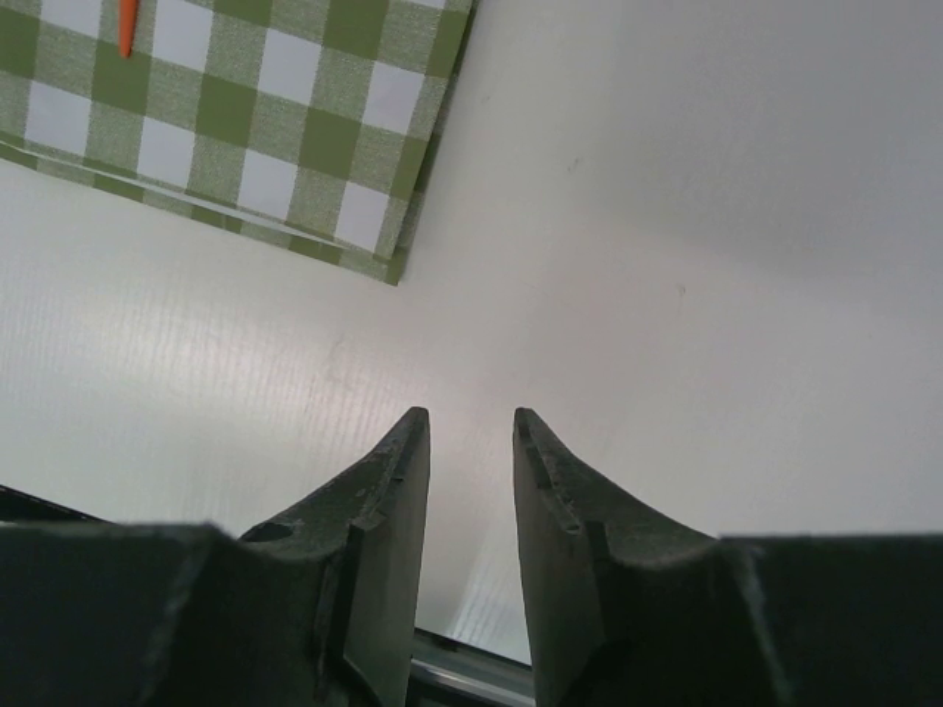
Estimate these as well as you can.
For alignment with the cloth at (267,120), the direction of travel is left.
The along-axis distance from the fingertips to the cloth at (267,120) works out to 6.1 in.
